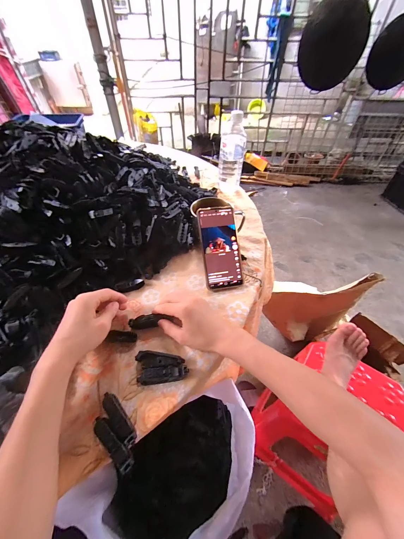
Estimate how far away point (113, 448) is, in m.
0.270
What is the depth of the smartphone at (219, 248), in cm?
45.7
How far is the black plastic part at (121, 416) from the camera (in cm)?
29.4
